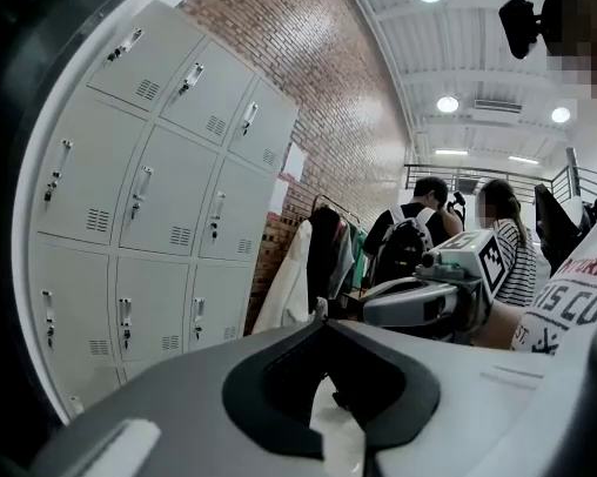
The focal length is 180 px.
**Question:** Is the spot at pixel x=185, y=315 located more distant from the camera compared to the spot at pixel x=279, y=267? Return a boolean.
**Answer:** False

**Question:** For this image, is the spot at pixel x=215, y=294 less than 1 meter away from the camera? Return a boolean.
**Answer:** True

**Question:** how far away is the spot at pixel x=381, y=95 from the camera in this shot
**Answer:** 2.57 meters.

